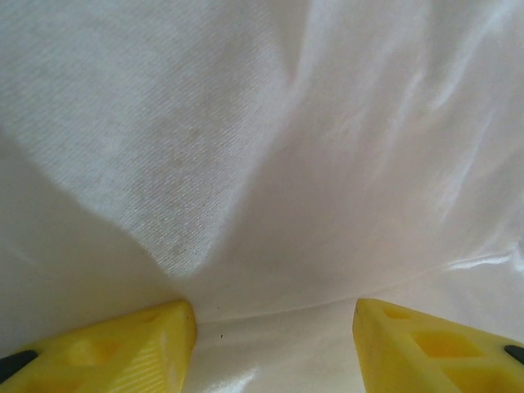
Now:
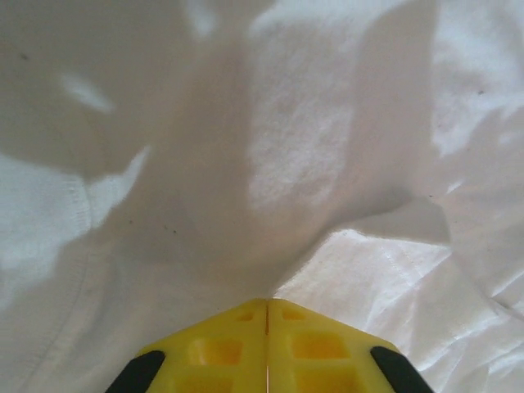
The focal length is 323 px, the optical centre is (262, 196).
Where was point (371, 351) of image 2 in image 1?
on the gripper
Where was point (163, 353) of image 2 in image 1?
on the gripper
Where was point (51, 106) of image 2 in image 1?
out of view
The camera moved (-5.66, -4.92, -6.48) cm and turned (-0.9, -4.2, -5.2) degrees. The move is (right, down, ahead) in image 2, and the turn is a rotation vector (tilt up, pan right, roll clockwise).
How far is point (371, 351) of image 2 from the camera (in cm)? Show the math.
Match in image 1: it moves with the camera, so can't triangulate
Depth ≈ 6.2 cm
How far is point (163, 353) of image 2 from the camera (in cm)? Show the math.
Match in image 1: it moves with the camera, so can't triangulate
Depth ≈ 6.3 cm
